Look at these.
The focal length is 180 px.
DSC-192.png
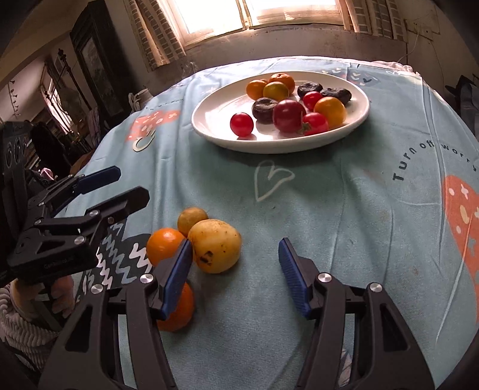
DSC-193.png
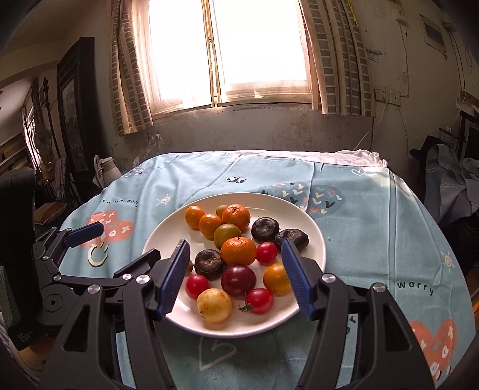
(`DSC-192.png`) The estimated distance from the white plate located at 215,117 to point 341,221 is 23.3 centimeters.
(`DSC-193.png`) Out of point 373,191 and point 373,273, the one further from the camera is point 373,191.
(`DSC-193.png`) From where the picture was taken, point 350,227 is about 24.9 centimeters away.
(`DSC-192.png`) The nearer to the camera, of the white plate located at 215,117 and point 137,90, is the white plate located at 215,117.
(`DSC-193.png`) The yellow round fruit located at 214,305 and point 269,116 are 98.3 centimeters apart.
